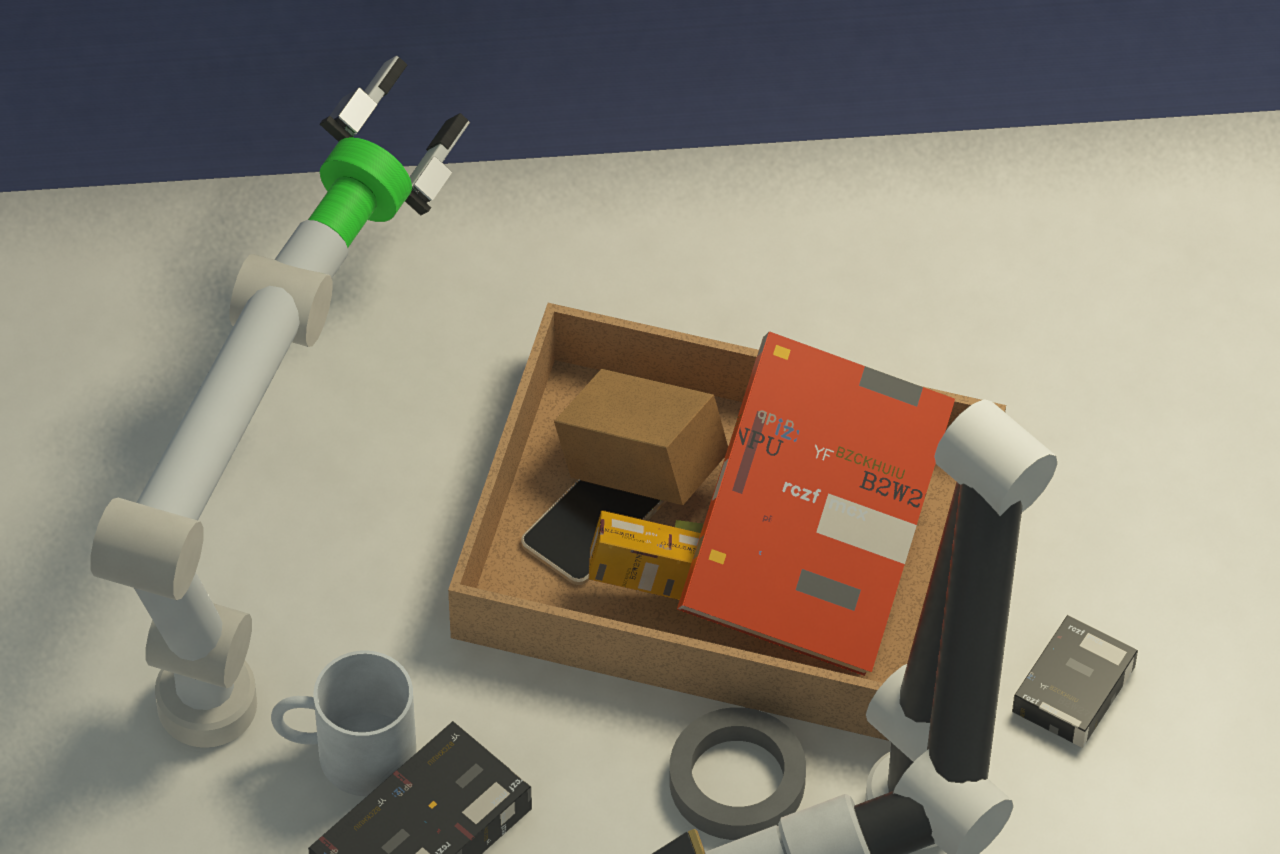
[INFO] line length the box located at [642, 436] to the mug located at [357, 720]: 0.3 m.
[INFO] the box located at [642, 436] physical width: 0.1 m.
[INFO] width across the mug: 0.1 m.
